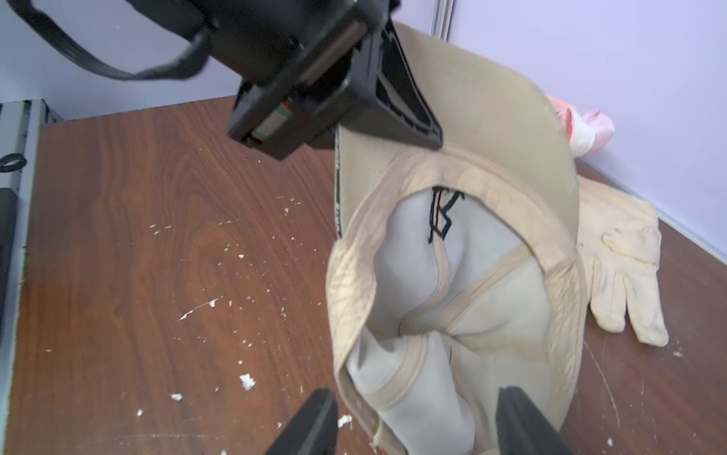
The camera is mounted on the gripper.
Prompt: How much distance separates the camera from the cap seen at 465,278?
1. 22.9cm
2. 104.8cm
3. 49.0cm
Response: 1

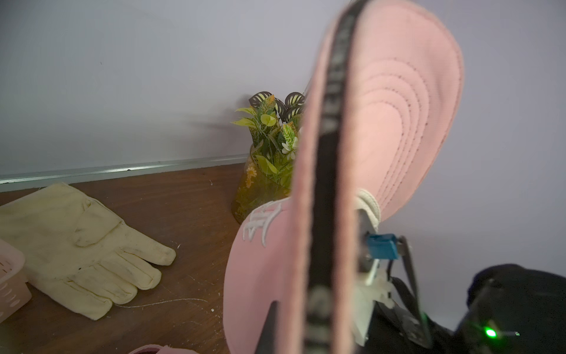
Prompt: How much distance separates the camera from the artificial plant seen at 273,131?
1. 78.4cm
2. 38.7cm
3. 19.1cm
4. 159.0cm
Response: 2

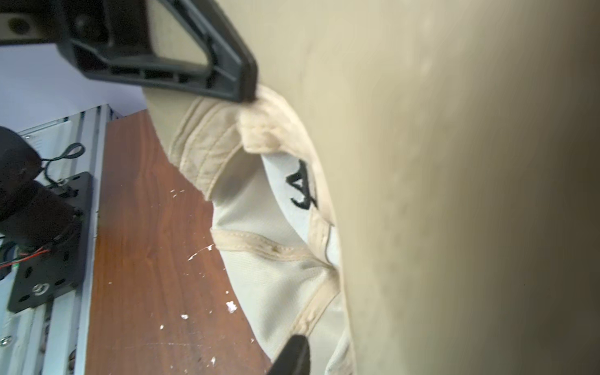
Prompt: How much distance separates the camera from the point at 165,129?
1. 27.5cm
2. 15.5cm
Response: 2

